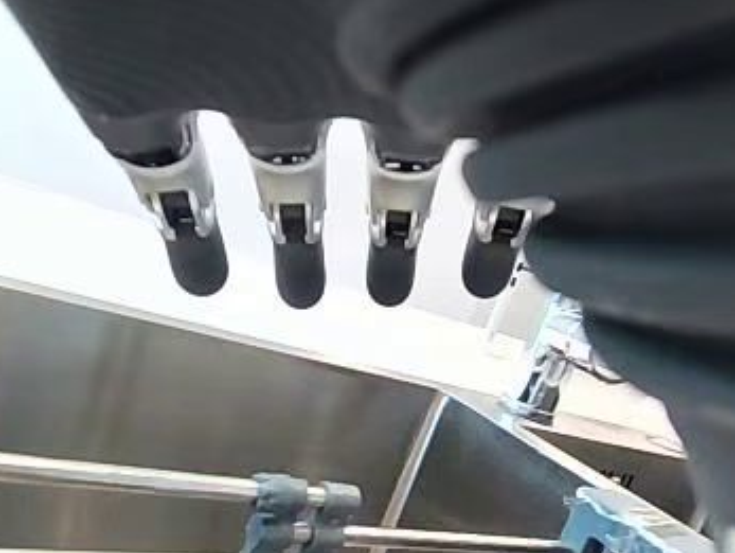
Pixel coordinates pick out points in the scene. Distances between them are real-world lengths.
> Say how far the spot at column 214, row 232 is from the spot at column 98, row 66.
3.4 inches
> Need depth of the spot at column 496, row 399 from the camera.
22.3 inches
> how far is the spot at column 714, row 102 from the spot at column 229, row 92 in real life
2.3 inches
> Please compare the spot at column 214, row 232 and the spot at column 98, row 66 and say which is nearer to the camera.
The spot at column 98, row 66
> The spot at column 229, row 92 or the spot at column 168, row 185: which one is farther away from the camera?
The spot at column 168, row 185
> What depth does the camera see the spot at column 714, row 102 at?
2.2 inches
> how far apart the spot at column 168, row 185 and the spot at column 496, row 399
18.4 inches
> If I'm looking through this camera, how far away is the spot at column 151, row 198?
5.9 inches
